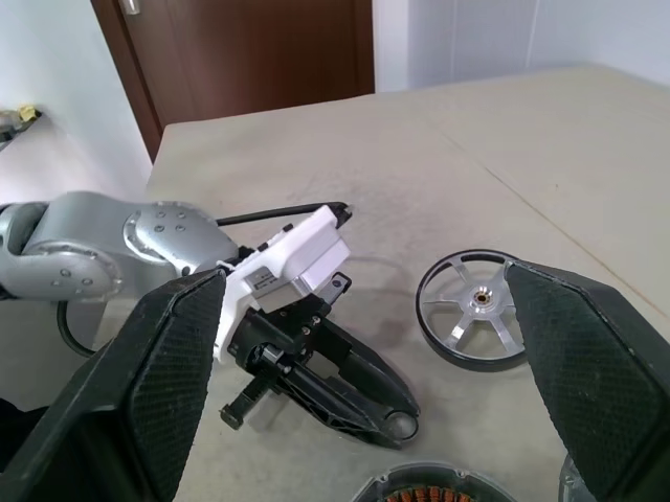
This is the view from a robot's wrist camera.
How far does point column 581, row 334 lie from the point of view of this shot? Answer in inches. 2.8 in.
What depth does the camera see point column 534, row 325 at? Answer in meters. 0.088 m.
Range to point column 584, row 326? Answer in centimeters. 7.1 cm.
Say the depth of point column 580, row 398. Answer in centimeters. 7.2 cm.
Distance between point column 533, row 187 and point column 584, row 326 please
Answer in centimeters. 38.5 cm.
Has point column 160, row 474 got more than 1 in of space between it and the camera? Yes.
